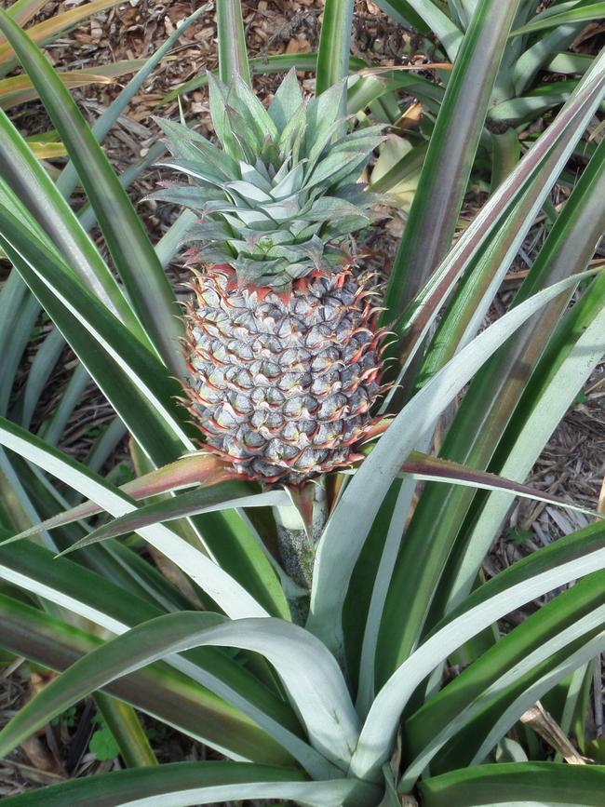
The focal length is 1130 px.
Give the depth of the long green leaf @ (389, 465) relative to the camera.

About 66.3 cm

What's the z-distance of the pineapple from the camera?

About 71.0 cm

Give me the range from the camera to the pineapple crown.

About 73.5 cm

